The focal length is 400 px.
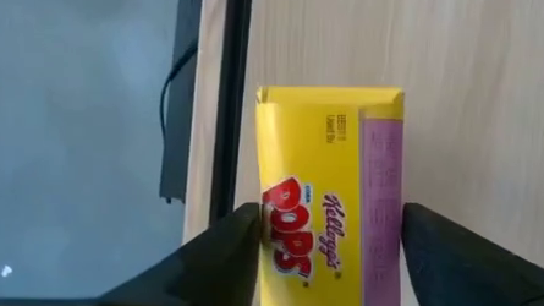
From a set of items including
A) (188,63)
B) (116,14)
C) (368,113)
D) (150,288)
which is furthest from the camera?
(116,14)

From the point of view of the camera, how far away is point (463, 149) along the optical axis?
0.203m

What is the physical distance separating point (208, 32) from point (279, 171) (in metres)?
0.191

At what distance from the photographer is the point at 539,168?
19.5cm

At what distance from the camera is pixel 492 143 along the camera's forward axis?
0.656 feet

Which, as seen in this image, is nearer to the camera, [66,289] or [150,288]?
[150,288]

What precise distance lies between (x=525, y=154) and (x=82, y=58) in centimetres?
137.3

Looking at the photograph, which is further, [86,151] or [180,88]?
[86,151]

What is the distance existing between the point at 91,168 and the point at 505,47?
1320mm

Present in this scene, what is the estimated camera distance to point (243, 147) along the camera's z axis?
9.04 inches

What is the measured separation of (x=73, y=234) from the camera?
133.1cm

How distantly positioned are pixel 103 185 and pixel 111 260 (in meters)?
0.240

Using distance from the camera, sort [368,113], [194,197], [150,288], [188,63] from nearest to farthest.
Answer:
[150,288], [368,113], [194,197], [188,63]

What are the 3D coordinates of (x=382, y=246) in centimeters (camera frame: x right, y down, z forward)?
(2.7, 2.3, 9.6)

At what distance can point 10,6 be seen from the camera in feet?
4.508

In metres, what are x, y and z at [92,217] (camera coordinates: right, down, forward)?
(-0.576, 0.207, 1.314)

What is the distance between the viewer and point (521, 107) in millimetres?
196

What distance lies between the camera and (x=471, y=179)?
7.97 inches

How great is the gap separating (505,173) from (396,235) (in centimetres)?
13.6

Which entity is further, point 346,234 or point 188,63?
point 188,63

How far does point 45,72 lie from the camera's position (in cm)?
134.6

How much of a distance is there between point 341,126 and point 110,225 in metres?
1.337

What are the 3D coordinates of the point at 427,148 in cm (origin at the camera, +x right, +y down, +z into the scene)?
(8.4, -0.2, 20.8)
